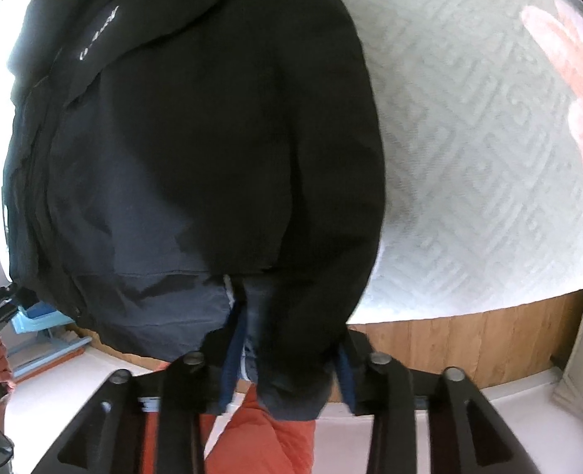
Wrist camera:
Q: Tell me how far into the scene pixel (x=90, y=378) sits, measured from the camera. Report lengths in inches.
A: 32.9 inches.
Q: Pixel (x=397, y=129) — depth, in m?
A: 0.100 metres.
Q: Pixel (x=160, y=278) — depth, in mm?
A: 134 millimetres.
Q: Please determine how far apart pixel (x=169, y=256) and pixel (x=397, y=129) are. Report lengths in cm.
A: 12.4 centimetres.
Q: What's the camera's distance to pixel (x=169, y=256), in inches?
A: 4.7 inches.
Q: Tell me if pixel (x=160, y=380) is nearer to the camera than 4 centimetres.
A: Nope.
